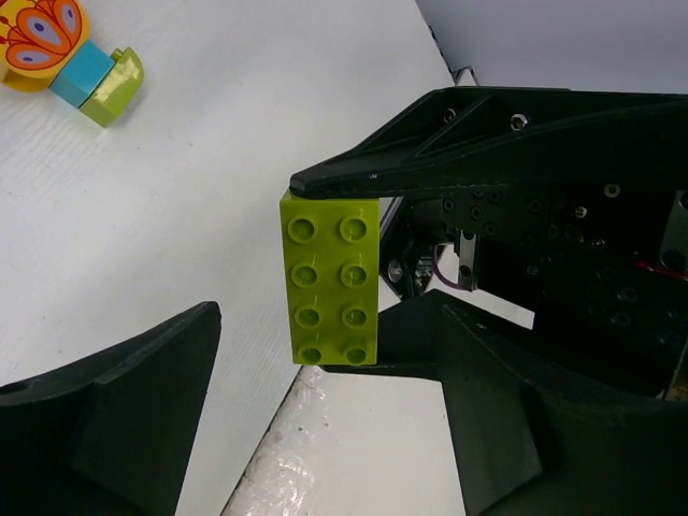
how wide the lime brick at pixel (x=330, y=237) is? ~3.0 centimetres
What's the distance from my viewpoint to the lime brick at pixel (x=330, y=237)? ~13.5 centimetres
